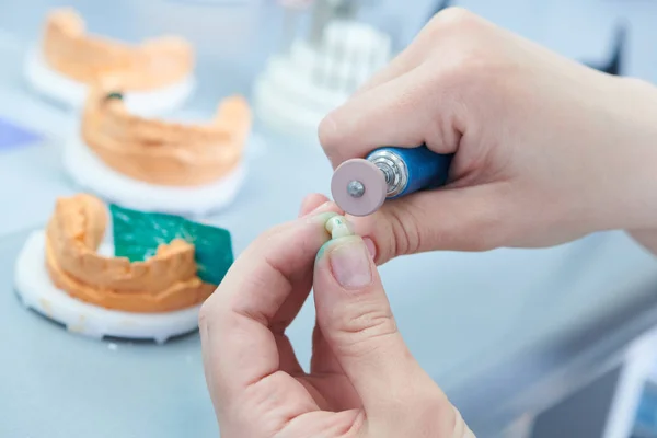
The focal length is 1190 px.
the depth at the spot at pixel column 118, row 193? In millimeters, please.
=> 603 mm
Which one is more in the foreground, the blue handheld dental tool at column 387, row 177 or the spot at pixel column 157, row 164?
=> the blue handheld dental tool at column 387, row 177
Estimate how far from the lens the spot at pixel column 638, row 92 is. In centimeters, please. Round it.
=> 49 cm
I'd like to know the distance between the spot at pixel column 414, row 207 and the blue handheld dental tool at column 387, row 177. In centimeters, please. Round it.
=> 4 cm
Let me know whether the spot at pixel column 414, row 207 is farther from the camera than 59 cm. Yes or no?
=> no
